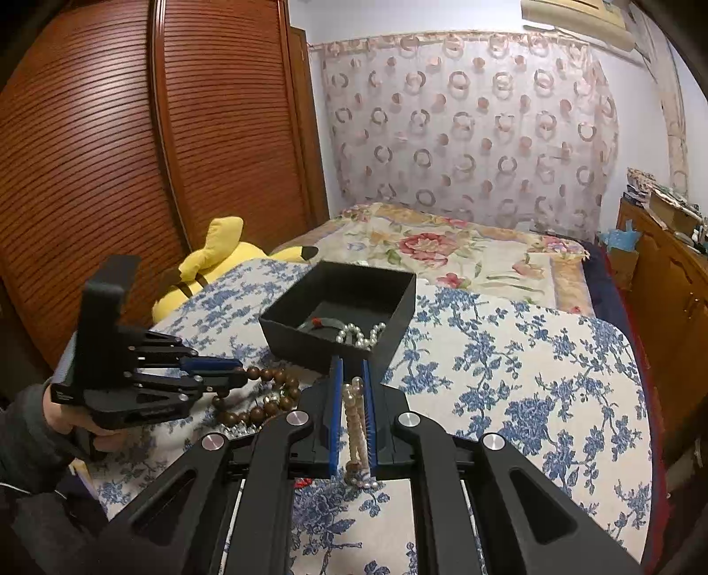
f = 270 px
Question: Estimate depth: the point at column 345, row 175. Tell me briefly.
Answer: About 87 inches.

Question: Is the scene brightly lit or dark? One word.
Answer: Bright

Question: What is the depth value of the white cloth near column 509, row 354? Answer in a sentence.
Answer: The white cloth near column 509, row 354 sits about 10 inches away.

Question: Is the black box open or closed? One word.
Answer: Open

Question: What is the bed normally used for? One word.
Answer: Sleeping

